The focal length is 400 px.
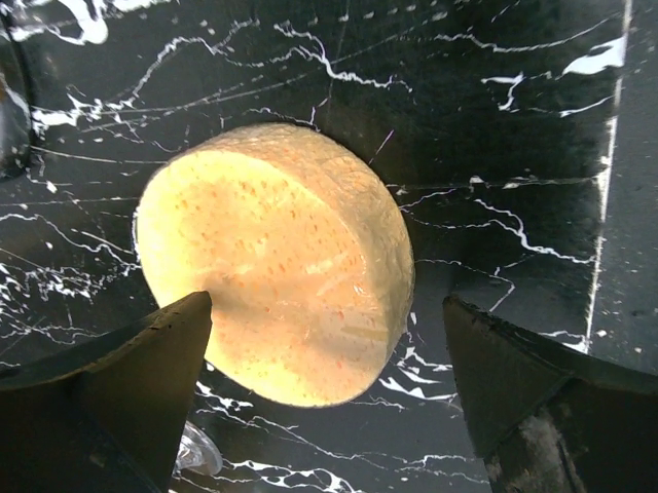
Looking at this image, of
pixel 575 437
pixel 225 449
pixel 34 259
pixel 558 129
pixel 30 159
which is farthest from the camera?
pixel 225 449

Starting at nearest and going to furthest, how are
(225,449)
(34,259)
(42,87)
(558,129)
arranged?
1. (558,129)
2. (42,87)
3. (34,259)
4. (225,449)

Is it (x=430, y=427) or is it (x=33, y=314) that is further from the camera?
(x=33, y=314)

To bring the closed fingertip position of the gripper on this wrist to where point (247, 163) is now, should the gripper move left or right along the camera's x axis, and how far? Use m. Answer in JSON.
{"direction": "left", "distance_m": 0.022}

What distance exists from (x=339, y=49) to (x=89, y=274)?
210 mm

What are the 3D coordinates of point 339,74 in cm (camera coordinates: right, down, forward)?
(0.3, -5.8, 13.1)

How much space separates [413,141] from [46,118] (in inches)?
7.04

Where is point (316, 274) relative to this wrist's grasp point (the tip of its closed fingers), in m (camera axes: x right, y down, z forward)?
(-0.002, -0.012, -0.026)

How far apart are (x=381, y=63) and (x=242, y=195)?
0.060 meters

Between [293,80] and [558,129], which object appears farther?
[293,80]

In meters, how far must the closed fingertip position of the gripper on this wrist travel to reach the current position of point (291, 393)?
0.037

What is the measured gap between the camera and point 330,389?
142mm

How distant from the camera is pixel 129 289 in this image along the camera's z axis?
0.784 ft

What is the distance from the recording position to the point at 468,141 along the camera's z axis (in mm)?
127

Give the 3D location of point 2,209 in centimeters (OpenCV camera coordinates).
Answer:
(-20.5, -2.6, 24.8)

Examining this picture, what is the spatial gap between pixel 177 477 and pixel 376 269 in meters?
0.350

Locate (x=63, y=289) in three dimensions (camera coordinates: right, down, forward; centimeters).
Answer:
(-18.1, 2.6, 26.9)

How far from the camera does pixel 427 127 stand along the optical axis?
0.424 ft

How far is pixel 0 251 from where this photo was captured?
27.5 centimetres

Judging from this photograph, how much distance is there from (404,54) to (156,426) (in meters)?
0.125

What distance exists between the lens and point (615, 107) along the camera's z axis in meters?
0.108

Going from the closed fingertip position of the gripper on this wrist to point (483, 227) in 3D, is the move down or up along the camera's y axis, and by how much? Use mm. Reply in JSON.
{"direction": "up", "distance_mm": 27}

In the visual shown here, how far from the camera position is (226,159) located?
0.382ft

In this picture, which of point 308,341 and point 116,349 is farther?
point 308,341

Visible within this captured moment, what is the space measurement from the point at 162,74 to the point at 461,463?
22.9 centimetres

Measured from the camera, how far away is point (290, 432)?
0.251m

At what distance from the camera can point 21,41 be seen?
175 millimetres
